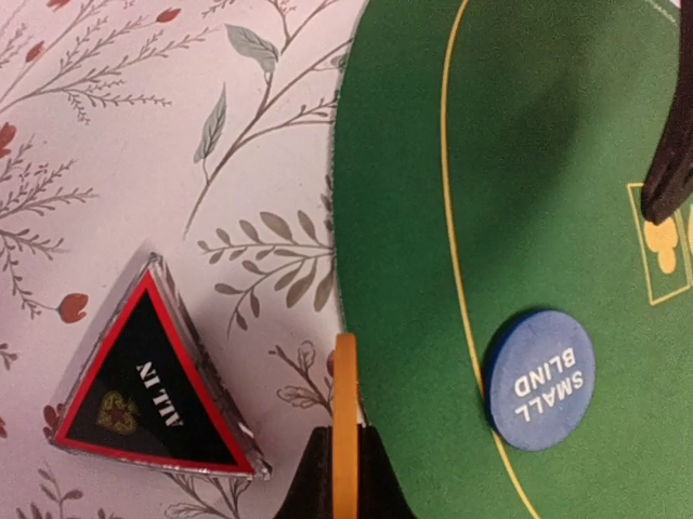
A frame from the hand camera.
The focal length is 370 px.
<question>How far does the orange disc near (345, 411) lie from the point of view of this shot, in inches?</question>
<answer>Maybe 2.5 in.</answer>
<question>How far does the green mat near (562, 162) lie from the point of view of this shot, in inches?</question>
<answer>Maybe 4.9 in.</answer>
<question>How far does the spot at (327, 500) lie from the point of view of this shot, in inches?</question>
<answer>Maybe 2.4 in.</answer>
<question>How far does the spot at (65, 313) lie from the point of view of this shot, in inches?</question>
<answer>Maybe 3.5 in.</answer>
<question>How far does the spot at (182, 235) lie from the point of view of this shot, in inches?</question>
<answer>Maybe 3.9 in.</answer>
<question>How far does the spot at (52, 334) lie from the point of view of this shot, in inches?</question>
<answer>Maybe 3.4 in.</answer>
